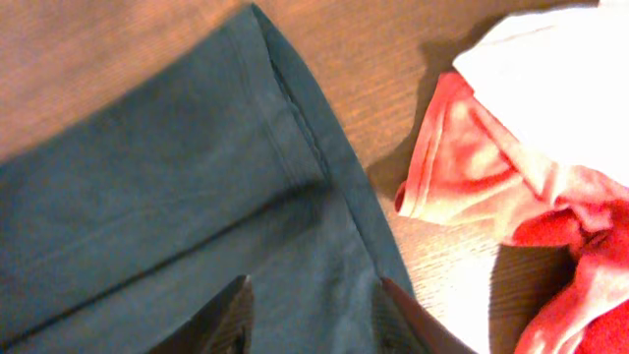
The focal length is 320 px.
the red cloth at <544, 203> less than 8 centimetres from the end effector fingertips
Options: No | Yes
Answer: No
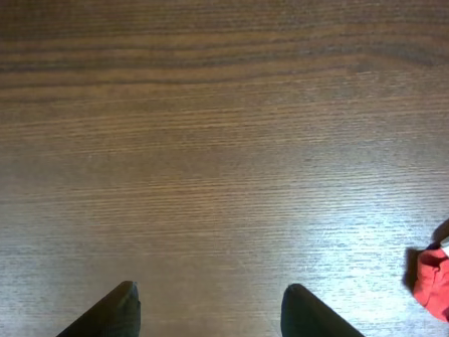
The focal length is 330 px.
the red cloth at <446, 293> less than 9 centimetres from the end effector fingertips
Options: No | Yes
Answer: No
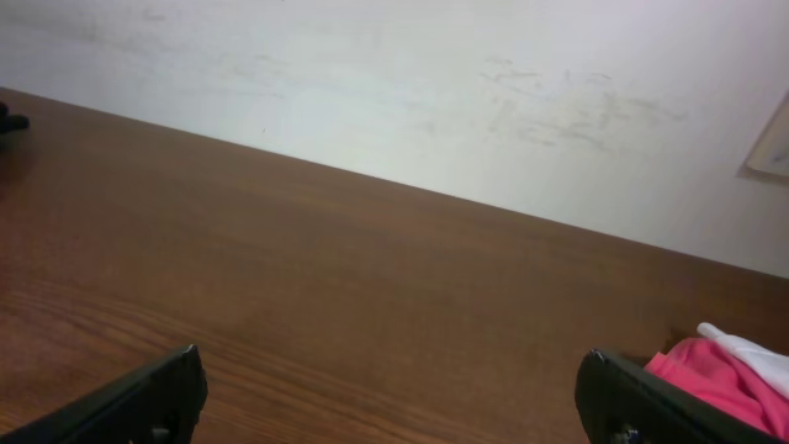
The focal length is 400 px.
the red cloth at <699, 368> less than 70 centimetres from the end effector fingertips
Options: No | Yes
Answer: Yes
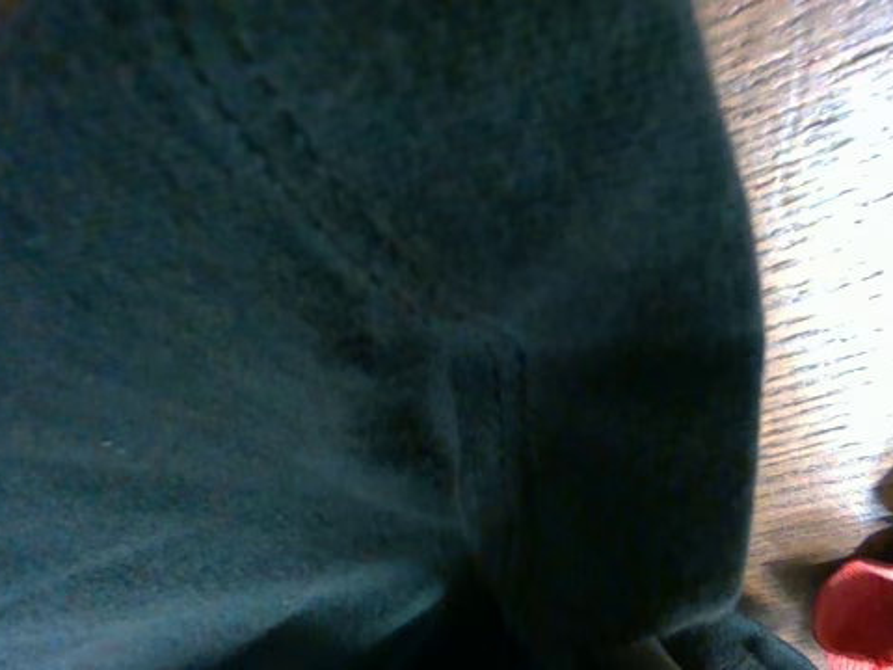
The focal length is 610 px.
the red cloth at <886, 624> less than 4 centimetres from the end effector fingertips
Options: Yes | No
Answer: No
